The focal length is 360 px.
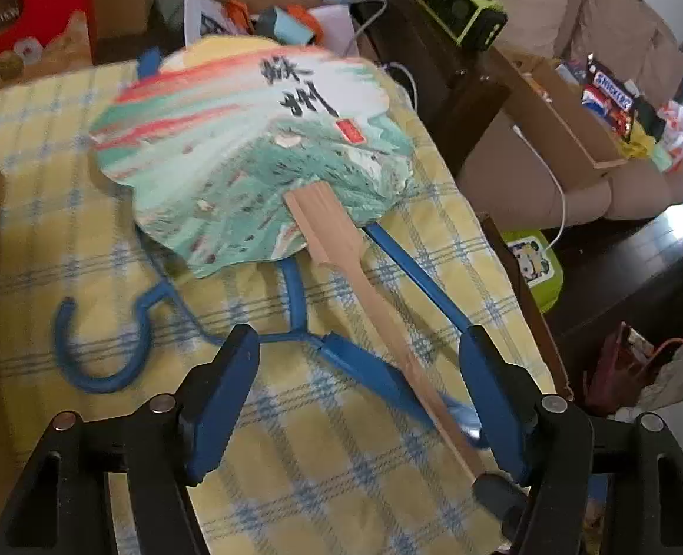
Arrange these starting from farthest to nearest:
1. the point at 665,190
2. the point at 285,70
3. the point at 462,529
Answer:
the point at 665,190 → the point at 285,70 → the point at 462,529

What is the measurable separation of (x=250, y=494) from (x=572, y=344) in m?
1.172

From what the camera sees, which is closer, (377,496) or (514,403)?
(514,403)

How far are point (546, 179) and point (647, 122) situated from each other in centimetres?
76.4

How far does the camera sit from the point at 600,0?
714mm

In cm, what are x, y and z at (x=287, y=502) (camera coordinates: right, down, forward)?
(-2.6, 10.4, 14.3)

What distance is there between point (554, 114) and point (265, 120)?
0.658 metres

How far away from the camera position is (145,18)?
1.507 ft

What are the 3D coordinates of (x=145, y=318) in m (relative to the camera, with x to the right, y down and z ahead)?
(-0.092, 0.021, 0.154)

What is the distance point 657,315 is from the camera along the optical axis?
121.7cm

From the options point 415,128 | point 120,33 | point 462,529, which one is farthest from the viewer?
point 120,33

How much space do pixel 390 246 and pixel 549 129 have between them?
644 millimetres

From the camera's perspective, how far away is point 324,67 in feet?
0.731

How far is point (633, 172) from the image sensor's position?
826mm

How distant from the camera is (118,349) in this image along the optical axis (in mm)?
149

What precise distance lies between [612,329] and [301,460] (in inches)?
54.67

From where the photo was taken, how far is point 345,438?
0.163 metres

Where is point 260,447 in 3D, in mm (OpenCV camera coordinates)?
(-37, 78, 151)

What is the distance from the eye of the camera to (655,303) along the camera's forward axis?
124.8 centimetres

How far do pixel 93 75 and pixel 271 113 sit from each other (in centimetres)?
17.0

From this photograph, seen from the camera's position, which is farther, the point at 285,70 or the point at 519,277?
the point at 519,277

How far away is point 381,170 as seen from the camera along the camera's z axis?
0.196 meters

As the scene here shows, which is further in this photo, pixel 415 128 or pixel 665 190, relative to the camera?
pixel 665 190
